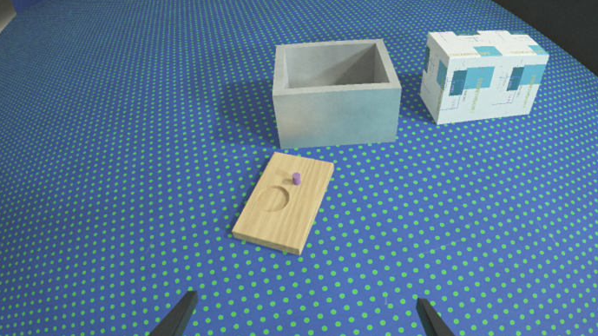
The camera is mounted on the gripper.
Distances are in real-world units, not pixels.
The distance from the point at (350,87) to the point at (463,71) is 11.4 cm.
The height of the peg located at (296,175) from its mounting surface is 0.9 cm.
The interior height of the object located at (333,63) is 5.6 cm.
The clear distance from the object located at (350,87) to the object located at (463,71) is 4.4 cm.
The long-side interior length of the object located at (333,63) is 9.5 cm.
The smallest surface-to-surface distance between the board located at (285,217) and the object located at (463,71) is 12.5 cm.
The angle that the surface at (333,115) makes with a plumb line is 0°.
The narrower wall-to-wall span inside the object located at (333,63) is 7.5 cm.
